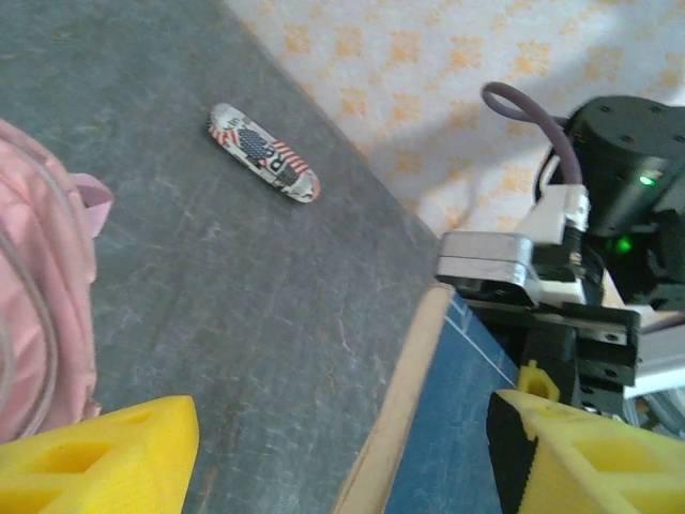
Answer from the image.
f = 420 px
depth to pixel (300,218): 538 mm
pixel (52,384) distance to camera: 232 mm
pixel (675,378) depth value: 401 mm
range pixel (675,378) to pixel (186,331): 460 mm
